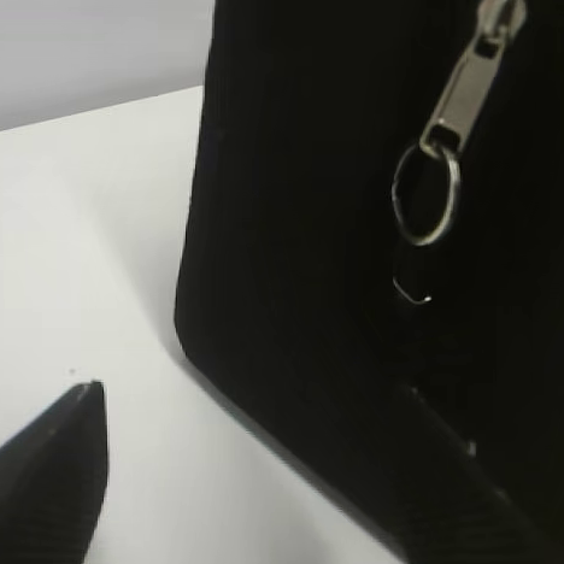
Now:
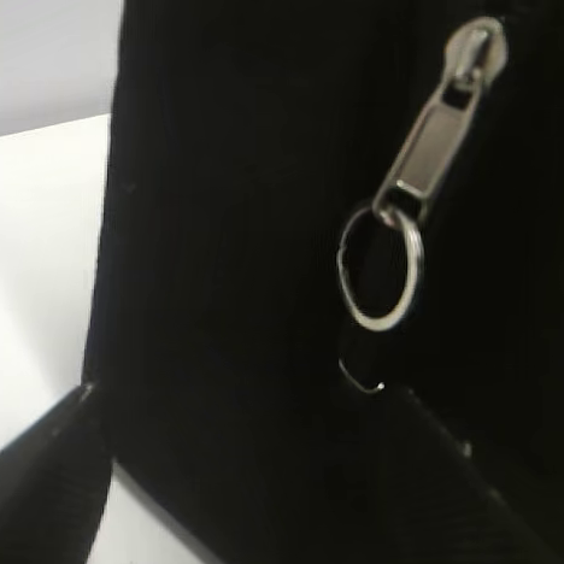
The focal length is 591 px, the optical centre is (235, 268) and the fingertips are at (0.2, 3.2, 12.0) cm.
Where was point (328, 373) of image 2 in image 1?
[382, 290]
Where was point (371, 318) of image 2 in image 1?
[418, 236]
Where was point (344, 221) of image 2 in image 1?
[397, 158]
